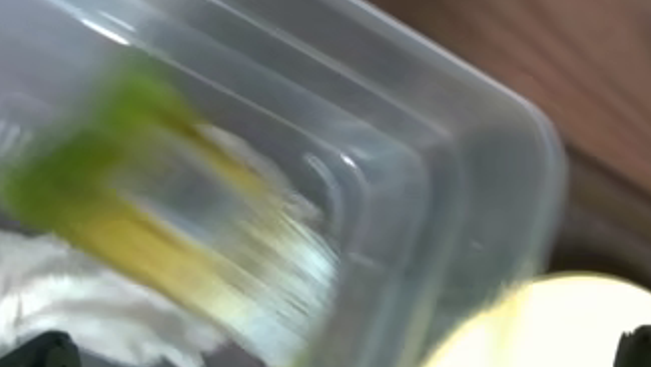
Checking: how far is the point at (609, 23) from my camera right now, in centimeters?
30.8

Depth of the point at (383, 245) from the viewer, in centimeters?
25.7

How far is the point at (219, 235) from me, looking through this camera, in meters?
0.228

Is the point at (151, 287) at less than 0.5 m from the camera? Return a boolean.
true

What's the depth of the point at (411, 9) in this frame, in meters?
0.273

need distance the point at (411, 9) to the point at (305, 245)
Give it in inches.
4.4

